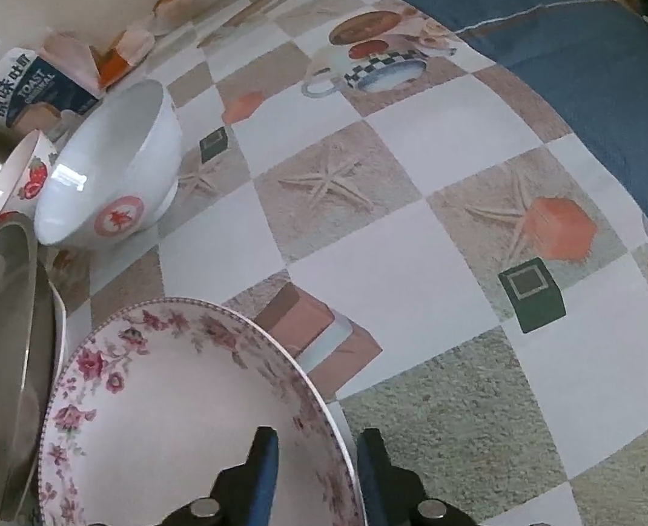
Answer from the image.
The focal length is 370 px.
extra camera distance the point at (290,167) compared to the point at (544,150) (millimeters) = 44
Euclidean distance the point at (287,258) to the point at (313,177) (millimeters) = 44
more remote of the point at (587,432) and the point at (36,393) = point at (36,393)
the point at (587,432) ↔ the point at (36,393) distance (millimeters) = 239
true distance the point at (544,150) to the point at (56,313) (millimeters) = 263
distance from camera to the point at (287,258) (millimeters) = 165
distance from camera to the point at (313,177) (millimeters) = 180
